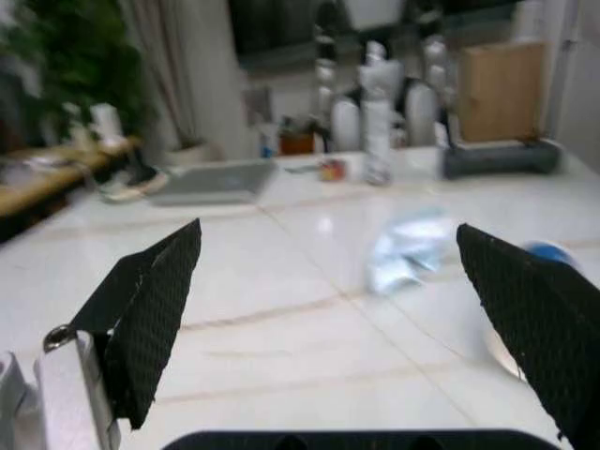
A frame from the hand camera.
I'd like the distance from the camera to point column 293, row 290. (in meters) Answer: 0.46 m.
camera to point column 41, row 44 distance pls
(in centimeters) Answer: 225 cm.
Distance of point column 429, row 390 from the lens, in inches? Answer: 12 in.
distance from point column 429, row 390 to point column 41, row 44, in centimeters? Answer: 305 cm.
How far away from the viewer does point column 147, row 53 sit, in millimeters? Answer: 2423 mm.
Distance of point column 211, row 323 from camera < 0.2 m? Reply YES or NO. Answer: NO.
